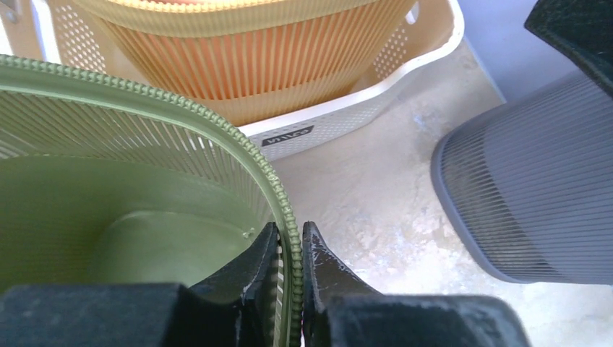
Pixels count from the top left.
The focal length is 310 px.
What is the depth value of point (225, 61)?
Approx. 177 millimetres.
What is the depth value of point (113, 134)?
Approx. 158 millimetres.
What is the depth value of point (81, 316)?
Approx. 32 millimetres.
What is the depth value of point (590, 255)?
Approx. 301 millimetres.
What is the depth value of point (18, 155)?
Approx. 157 millimetres.
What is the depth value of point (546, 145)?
Approx. 295 millimetres.
